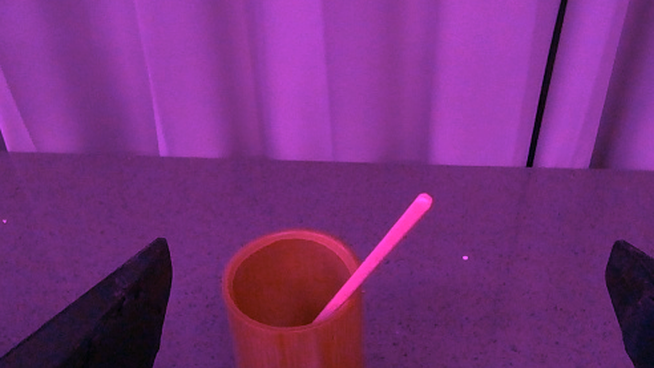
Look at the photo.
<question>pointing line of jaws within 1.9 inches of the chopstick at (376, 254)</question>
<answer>No.</answer>
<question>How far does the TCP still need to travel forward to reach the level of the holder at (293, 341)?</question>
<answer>4.3 inches.</answer>
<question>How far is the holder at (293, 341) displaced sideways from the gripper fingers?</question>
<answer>Left by 1.2 inches.</answer>
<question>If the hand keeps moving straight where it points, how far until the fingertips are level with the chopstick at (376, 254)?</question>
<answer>4.8 inches.</answer>
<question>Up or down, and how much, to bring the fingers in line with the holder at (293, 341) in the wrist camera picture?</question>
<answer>Down by 6.4 inches.</answer>
